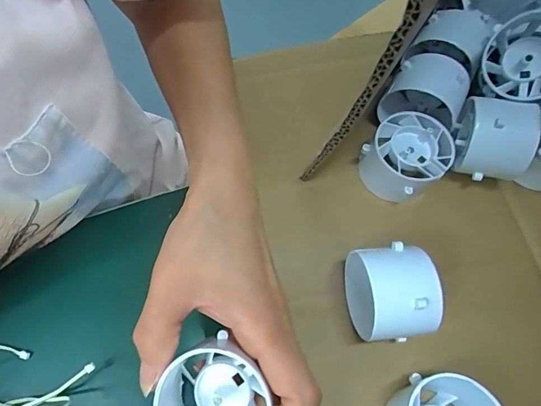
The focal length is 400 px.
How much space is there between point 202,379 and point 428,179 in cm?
17.1

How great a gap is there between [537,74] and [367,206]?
13.0 centimetres

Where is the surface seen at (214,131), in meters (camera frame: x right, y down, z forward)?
(-0.031, -0.039, 0.219)

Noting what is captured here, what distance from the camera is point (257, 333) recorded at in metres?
0.164

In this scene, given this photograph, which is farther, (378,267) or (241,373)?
(378,267)

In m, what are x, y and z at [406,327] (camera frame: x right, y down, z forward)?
(0.070, 0.064, 0.216)

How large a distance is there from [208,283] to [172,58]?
155 mm

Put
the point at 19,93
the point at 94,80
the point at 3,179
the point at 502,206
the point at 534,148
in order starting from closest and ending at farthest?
the point at 19,93
the point at 3,179
the point at 94,80
the point at 534,148
the point at 502,206

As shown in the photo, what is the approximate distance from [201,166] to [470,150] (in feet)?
0.557

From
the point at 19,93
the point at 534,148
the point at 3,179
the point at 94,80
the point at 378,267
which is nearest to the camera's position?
the point at 19,93

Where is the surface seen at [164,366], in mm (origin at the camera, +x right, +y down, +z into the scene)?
(-45, 69, 168)

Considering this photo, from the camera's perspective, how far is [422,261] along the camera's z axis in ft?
0.719

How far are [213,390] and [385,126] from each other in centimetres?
18.4

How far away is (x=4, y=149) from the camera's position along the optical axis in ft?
0.528

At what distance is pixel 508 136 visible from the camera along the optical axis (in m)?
0.248

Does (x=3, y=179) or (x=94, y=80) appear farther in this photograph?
(x=94, y=80)

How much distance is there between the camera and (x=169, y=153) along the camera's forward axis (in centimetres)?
41.9

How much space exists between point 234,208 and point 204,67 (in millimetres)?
101

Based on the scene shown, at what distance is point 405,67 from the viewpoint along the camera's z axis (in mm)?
270

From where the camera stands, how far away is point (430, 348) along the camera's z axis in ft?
0.820

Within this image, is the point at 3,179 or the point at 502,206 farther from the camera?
the point at 502,206

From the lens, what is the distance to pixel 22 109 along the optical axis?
156mm

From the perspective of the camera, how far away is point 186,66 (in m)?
0.244
